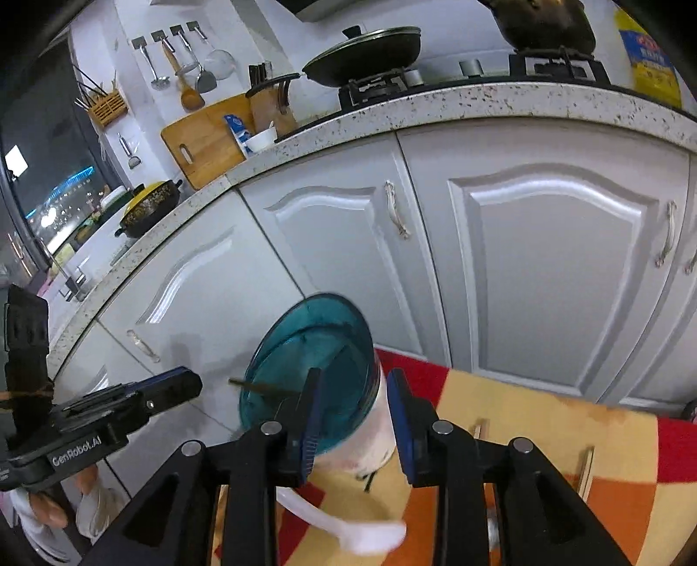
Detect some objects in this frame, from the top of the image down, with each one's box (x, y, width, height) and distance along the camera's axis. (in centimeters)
- wooden knife block: [249, 86, 49, 51], 70.6 cm
- wooden cutting board: [161, 94, 95, 96], 69.1 cm
- white bowl: [246, 126, 31, 27], 71.6 cm
- dark metal pot: [115, 180, 68, 58], 62.9 cm
- teal and white bucket: [240, 293, 155, 181], 22.8 cm
- wooden chopstick: [228, 377, 70, 20], 20.5 cm
- wooden chopstick: [472, 419, 17, 21], 21.5 cm

